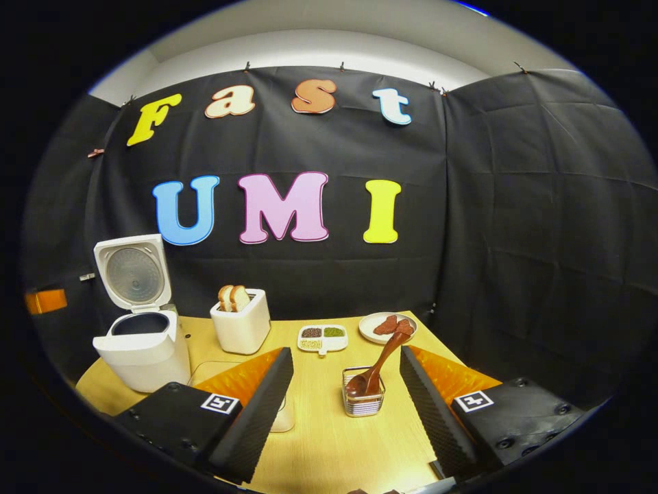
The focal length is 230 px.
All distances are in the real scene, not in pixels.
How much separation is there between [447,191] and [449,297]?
2.015ft

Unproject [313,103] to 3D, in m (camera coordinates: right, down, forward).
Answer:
(-0.085, -0.726, 0.790)

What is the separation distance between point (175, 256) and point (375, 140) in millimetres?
1028

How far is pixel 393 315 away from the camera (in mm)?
749

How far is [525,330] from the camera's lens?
1.845 feet

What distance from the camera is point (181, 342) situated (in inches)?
16.41

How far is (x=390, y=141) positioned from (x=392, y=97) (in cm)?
34.0

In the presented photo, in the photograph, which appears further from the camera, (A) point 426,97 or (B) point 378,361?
(A) point 426,97

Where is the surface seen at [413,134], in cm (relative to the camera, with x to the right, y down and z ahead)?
(40.7, -63.9, 90.6)

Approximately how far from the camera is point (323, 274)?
0.899m

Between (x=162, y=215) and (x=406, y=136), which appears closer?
(x=162, y=215)

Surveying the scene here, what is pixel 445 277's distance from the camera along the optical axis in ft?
3.240

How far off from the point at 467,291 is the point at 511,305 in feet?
0.799

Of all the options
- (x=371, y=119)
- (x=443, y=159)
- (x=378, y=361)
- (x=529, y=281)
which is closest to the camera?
(x=378, y=361)

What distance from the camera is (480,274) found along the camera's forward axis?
814 mm

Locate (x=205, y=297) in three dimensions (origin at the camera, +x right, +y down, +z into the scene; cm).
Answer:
(-52.5, 23.4, 80.2)

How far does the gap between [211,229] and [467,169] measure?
119.7 centimetres

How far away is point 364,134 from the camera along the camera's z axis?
859 mm

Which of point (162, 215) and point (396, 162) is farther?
point (396, 162)

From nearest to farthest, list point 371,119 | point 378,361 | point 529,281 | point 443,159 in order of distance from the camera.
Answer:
point 378,361 → point 529,281 → point 371,119 → point 443,159

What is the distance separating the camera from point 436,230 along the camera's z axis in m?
0.983

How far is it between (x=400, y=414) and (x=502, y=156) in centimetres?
114.5

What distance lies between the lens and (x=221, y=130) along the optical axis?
722mm
